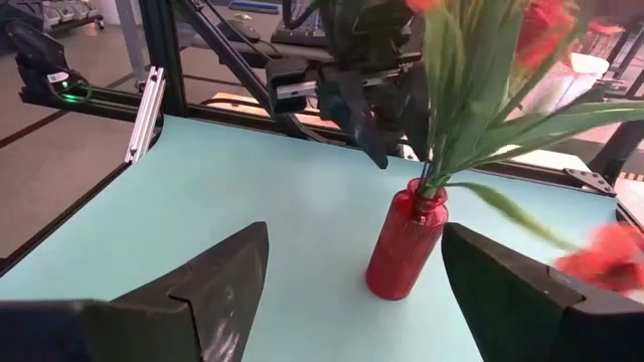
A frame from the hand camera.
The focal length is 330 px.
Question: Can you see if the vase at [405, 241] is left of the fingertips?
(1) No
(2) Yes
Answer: 1

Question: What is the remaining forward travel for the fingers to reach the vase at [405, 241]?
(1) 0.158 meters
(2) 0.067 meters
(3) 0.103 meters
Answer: 1

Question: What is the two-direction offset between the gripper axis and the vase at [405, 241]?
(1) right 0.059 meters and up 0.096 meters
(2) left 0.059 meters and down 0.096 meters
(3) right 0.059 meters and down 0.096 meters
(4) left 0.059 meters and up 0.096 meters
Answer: 3

